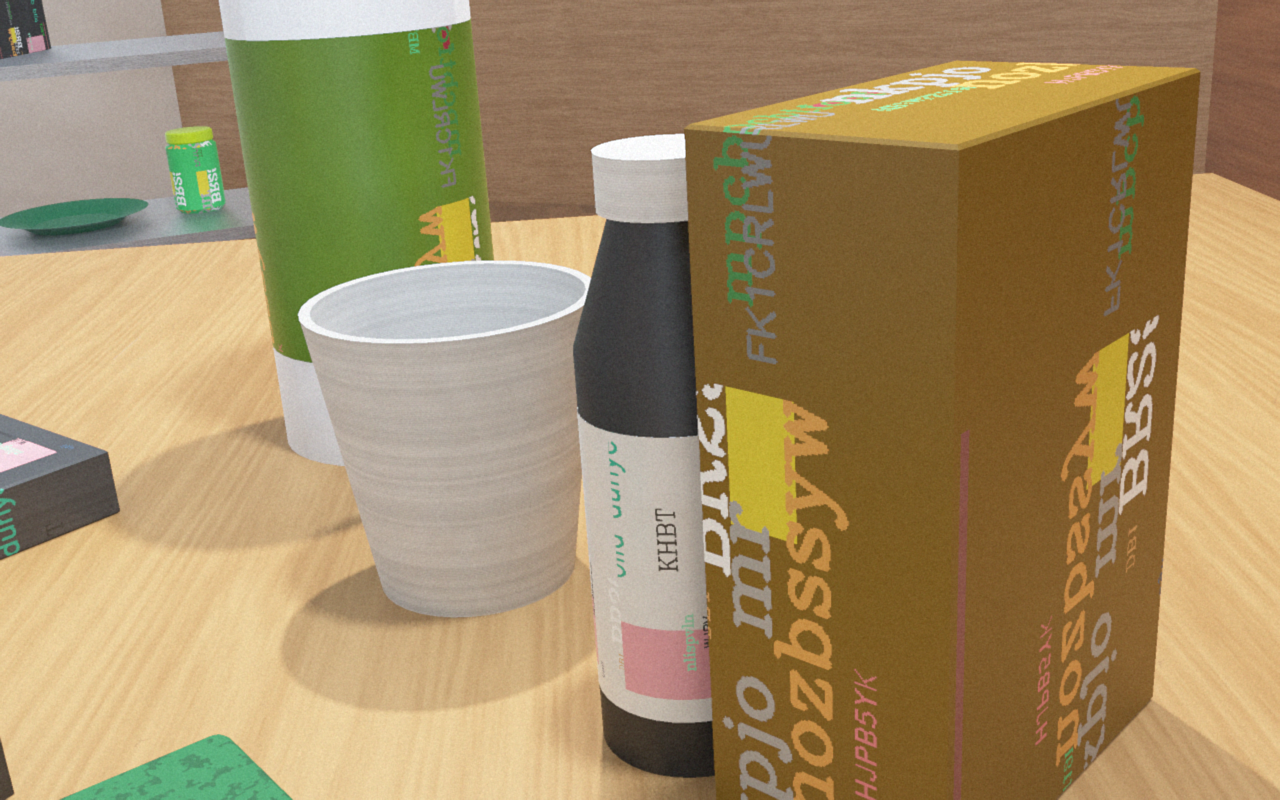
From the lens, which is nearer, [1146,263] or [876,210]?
[876,210]

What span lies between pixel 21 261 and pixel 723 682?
72.8 centimetres

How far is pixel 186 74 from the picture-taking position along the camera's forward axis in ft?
14.650

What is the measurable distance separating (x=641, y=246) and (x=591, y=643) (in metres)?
0.138

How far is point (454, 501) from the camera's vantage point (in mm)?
382

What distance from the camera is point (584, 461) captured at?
12.21 inches

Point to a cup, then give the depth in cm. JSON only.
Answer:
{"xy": [458, 426], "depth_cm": 37.1}

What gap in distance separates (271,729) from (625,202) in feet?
0.549

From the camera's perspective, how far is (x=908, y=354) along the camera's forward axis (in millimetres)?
239

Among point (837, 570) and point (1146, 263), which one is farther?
point (1146, 263)

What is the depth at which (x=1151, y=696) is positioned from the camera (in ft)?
1.111

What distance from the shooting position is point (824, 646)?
27.2 cm

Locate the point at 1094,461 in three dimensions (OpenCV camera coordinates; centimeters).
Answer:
(9.4, 1.3, 28.5)

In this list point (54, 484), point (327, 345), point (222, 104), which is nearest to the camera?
point (327, 345)

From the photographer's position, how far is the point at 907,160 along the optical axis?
8.96 inches

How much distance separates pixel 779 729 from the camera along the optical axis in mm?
288

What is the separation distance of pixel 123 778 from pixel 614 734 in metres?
0.111

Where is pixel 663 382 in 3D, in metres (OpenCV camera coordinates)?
(0.005, -0.004, 0.288)
